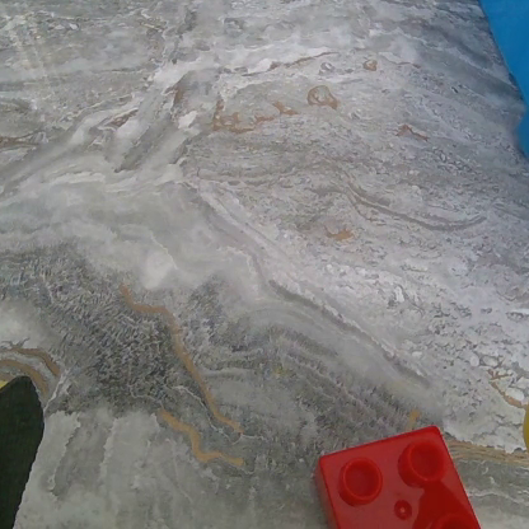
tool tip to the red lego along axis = 1.0 cm.
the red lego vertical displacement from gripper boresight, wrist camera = 3.3 cm down.
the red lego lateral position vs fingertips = 2.7 cm to the right.
